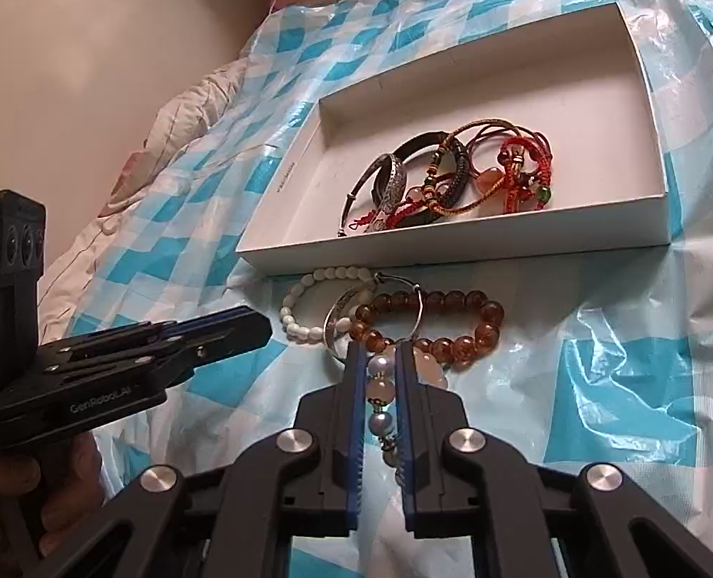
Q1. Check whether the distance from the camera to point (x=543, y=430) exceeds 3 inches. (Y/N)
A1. Y.

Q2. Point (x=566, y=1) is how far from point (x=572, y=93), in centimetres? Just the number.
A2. 16.8

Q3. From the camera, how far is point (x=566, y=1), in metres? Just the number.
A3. 0.314

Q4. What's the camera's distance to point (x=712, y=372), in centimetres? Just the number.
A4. 11.6

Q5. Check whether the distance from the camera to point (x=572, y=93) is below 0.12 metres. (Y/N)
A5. N.

